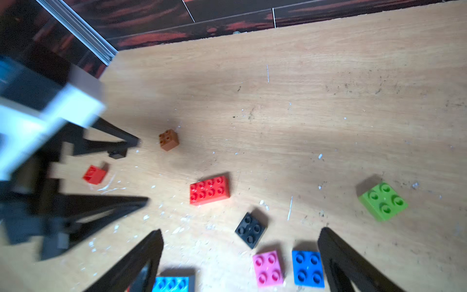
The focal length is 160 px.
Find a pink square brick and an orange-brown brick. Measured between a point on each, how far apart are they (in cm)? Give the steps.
Pink square brick: pixel (268, 272), depth ≈ 19.9 cm
Orange-brown brick: pixel (167, 138), depth ≈ 34.1 cm
Difference across the image ≈ 24.0 cm
Depth difference = 34.1 - 19.9 = 14.2 cm
Straight-line distance = sqrt(difference across the image^2 + depth difference^2) = sqrt(24.0^2 + 14.2^2) = 27.9 cm
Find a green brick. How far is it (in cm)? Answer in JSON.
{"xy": [381, 200], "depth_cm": 19.3}
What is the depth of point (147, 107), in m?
0.440
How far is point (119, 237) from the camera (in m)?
0.302
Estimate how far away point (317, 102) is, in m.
0.294
